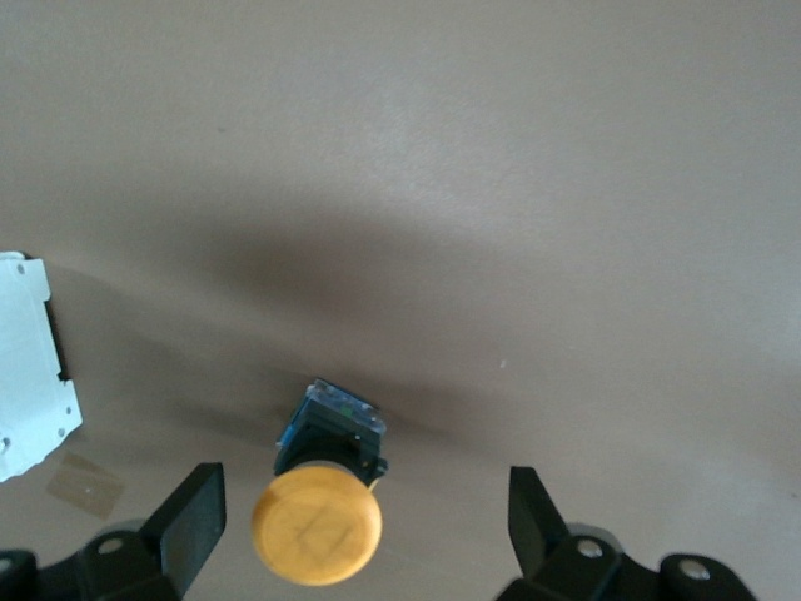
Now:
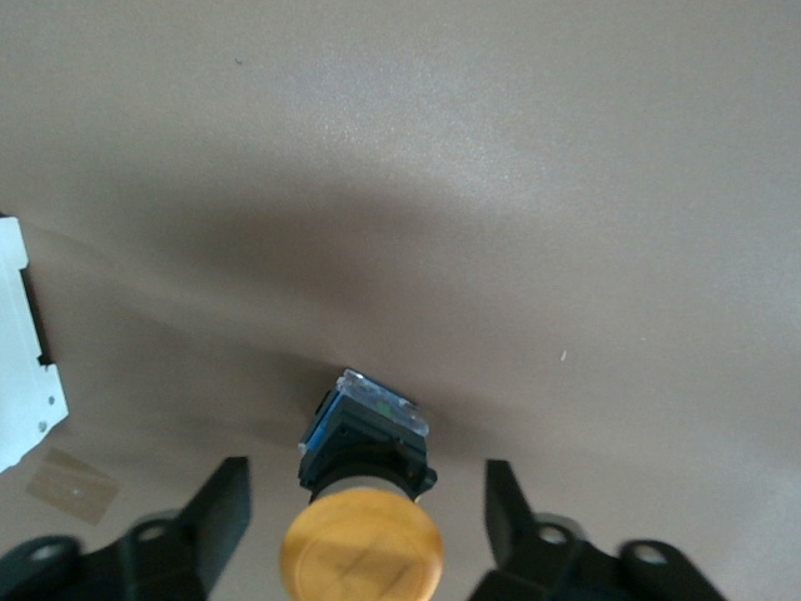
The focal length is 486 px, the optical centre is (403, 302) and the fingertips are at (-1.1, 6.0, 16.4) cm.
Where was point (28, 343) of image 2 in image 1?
[49, 362]
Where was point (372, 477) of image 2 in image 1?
[327, 461]
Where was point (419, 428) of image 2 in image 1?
[378, 428]
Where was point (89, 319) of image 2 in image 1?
[101, 341]
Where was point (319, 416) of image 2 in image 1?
[293, 418]
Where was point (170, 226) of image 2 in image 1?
[172, 260]
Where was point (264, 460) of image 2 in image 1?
[248, 457]
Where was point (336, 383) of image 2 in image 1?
[306, 390]
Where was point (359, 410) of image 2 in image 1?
[324, 411]
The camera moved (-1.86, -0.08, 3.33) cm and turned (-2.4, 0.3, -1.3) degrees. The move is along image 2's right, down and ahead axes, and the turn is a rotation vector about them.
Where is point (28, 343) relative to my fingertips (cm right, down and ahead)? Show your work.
Match in image 1: (49, 362)
Lens distortion: small
Without the rotation = (49, 362) rotated by (2.4, -0.3, 1.3) degrees = (45, 334)
Shift in x = 45 − 28 = 17 px
Pixels from centre = 45 − 403 = -358 px
Depth = (focal length × move right − pixels from centre × move ahead) / shift = (486 × (-1.86) − (-358) × 3.33) / 17 = (-903.96 − (-1192.14)) / 17 = 288.18 / 17 = 17.0 cm
Right of the camera ≈ -13.4 cm
Down from the camera ≈ 1.4 cm
Offset = (right, down, depth) − fingertips = (-13.4, 1.4, 17.0) − (-1.1, 6.0, 16.4) = (-12.3, -4.6, 0.6) cm
Would the fingertips close on that exact spot? no
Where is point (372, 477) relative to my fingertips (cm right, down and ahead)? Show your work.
Match in image 1: (327, 461)
Lens distortion: small
Without the rotation = (327, 461) rotated by (2.4, -0.3, 1.3) degrees = (322, 437)
Shift in x = 322 − 372 = -50 px
Pixels from centre = 322 − 403 = -81 px
Depth = (focal length × move right − pixels from centre × move ahead) / shift = (486 × (-1.86) − (-81) × 3.33) / (-50) = (-903.96 − (-269.73)) / (-50) = -634.23 / (-50) = 12.7 cm
Right of the camera = (x − centre x) × depth / focal length = (372 − 403) × 12.7 / 486 = -0.8 cm
Down from the camera = (y − centre y) × depth / focal length = (477 − 302) × 12.7 / 486 = 4.6 cm
Offset = (right, down, depth) − fingertips = (-0.8, 4.6, 12.7) − (-1.1, 6.0, 16.4) = (0.3, -1.4, -3.7) cm
Would the fingertips close on that exact spot? maybe
